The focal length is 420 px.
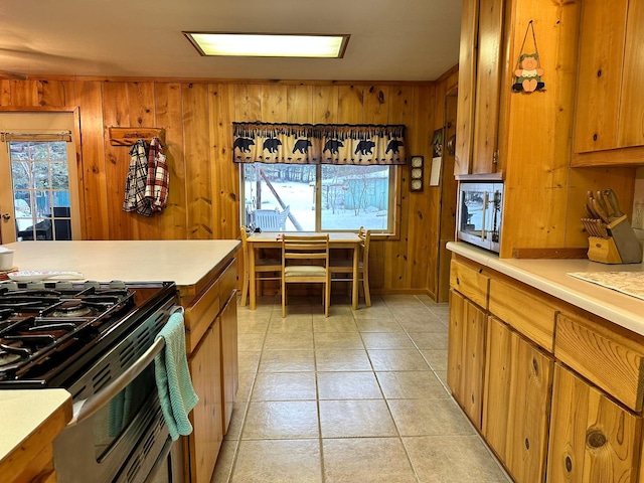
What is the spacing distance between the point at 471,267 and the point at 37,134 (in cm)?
458

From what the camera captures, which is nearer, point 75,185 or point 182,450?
point 182,450

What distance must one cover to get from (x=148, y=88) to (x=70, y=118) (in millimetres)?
882

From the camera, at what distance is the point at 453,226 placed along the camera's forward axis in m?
4.45

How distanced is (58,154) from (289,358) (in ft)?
11.3

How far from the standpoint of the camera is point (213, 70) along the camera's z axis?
4.16 m

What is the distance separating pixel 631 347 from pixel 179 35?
11.0ft

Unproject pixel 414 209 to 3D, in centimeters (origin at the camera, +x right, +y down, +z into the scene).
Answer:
(104, -36, 477)

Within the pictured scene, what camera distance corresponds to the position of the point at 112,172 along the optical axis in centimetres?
456

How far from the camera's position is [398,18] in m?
2.85

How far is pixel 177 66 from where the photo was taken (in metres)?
4.04

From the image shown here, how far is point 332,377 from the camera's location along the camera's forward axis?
9.07ft

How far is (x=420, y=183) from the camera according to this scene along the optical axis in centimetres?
470

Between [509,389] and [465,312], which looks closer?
[509,389]

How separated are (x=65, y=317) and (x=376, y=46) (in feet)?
10.5

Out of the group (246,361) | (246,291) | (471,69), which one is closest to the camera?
(471,69)

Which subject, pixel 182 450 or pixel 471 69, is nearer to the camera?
pixel 182 450

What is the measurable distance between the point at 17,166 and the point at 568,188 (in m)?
5.08

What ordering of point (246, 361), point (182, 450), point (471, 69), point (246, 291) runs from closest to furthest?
point (182, 450), point (471, 69), point (246, 361), point (246, 291)

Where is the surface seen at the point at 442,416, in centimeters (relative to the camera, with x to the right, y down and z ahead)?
(65, 94, 229)

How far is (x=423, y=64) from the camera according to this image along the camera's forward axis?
3.93 m

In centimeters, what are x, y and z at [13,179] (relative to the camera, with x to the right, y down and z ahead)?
(-327, -66, 450)

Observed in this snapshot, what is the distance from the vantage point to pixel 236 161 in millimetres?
4523
